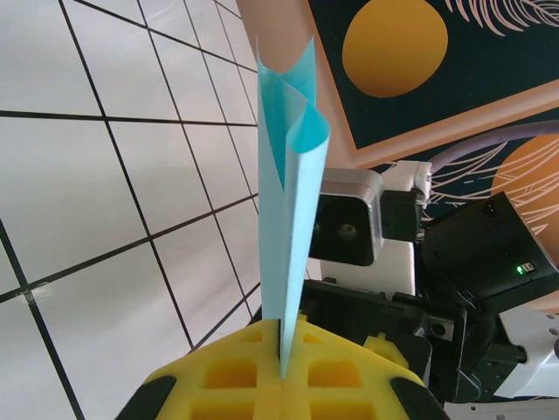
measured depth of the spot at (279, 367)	2.6 inches.
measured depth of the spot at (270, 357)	2.8 inches.
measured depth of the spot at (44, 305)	7.6 inches.
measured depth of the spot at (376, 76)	25.2 inches.
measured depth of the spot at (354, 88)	25.9 inches.
